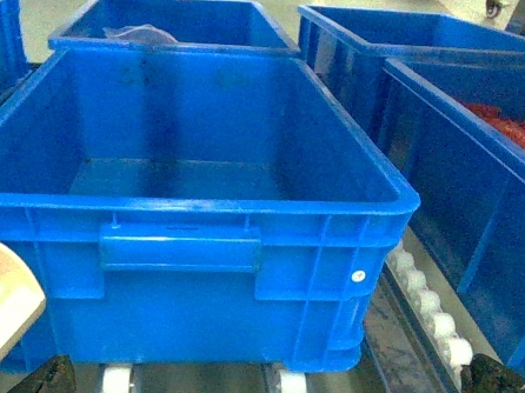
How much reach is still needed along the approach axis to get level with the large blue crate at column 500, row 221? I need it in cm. 31.8
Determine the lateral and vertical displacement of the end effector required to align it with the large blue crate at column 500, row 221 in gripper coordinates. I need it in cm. right by 24.7; down by 10.8
